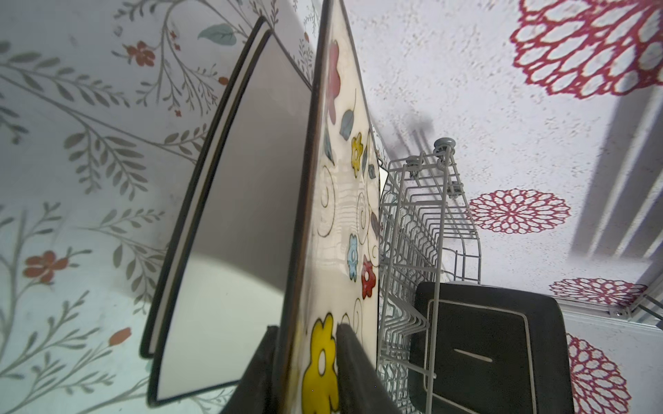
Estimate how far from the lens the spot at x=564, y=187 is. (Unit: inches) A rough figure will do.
Approximately 16 in.
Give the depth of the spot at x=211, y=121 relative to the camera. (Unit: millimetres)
Approximately 151 mm.
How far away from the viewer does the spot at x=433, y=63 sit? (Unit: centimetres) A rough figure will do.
Approximately 31 cm.
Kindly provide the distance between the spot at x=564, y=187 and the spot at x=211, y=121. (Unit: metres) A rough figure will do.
Approximately 0.56 m.
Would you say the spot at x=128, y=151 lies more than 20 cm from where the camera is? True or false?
False.
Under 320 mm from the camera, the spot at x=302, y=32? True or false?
True.
